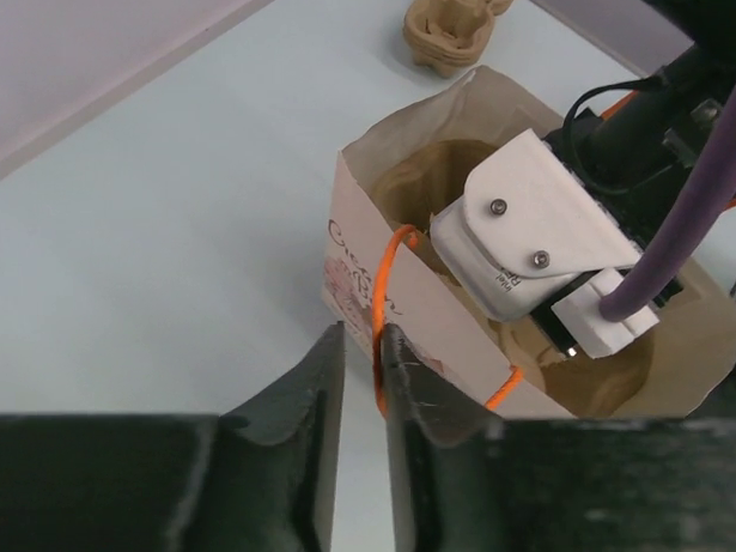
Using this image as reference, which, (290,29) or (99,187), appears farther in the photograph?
(290,29)

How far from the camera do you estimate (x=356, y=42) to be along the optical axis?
633 mm

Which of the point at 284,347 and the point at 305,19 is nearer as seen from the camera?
the point at 284,347

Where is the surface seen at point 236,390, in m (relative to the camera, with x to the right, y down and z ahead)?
(-0.126, 0.110, 0.446)

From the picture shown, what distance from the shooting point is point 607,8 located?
71.1 cm

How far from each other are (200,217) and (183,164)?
0.07 m

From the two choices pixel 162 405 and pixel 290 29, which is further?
pixel 290 29

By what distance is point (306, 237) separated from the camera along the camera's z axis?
0.52 metres

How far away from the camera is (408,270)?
217mm

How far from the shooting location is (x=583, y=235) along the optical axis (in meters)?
0.14

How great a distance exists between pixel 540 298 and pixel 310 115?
1.620ft

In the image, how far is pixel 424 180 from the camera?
1.040 ft

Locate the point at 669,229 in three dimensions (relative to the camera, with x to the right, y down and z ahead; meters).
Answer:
(0.069, -0.011, 0.106)

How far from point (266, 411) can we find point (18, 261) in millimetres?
507

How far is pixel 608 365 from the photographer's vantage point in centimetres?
29.3

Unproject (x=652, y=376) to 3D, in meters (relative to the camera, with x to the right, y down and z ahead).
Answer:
(0.175, 0.062, 0.284)

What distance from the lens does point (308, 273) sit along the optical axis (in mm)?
500

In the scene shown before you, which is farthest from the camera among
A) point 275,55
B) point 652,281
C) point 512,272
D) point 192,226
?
point 275,55

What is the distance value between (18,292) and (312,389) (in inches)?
19.20

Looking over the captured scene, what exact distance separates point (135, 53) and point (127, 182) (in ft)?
0.57

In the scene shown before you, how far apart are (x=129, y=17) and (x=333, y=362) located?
579 mm

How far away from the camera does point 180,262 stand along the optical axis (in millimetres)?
484

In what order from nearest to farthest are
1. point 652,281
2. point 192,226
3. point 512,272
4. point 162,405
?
1. point 652,281
2. point 512,272
3. point 162,405
4. point 192,226
